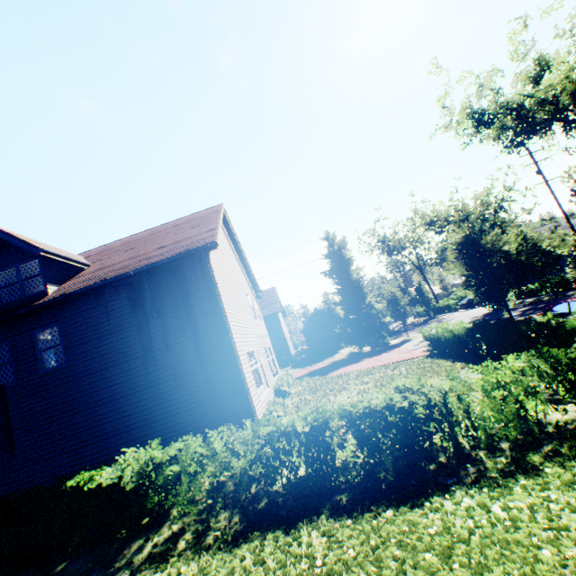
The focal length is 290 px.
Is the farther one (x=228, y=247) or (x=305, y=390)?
(x=228, y=247)

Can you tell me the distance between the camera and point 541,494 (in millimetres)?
4160

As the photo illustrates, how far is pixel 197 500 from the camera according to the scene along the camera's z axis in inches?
246

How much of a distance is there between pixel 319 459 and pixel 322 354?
2898 centimetres

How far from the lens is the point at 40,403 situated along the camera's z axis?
10.4 metres

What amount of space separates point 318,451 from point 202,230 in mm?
10067

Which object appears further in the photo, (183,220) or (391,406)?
(183,220)

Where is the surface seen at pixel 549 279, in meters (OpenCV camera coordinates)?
(25.48, -0.83, 28.06)

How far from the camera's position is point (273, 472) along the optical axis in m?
5.88

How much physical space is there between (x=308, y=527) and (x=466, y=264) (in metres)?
16.3

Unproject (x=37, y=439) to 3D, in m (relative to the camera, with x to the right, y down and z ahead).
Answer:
(-8.88, 5.37, 10.20)

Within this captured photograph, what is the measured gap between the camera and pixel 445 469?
217 inches

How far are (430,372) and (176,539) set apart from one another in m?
12.6

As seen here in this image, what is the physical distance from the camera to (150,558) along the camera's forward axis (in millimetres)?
5086

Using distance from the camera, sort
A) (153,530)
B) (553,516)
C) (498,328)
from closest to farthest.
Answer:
(553,516)
(153,530)
(498,328)

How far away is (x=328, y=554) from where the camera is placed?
13.4ft

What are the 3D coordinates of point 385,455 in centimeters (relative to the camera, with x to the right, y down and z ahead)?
(195, 336, 576)

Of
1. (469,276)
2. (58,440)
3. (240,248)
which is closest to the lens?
(58,440)

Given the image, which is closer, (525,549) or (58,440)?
(525,549)

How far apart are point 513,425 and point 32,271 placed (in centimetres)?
1800

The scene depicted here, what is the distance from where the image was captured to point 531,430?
20.3 ft

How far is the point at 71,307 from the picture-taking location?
35.9 ft

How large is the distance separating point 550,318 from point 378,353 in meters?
18.6
